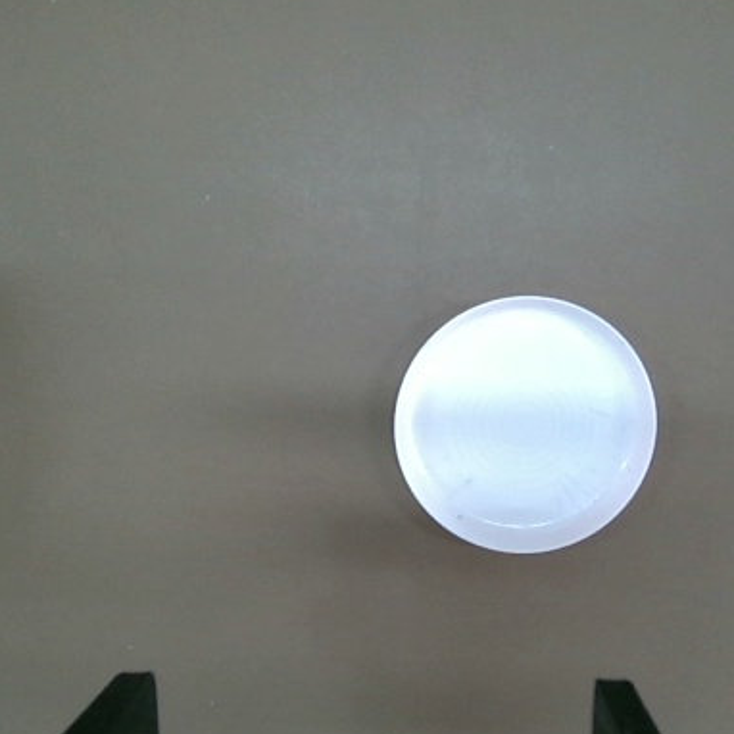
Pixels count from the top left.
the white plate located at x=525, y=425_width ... 7.3 inches
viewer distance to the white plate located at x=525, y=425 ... 21.1 inches
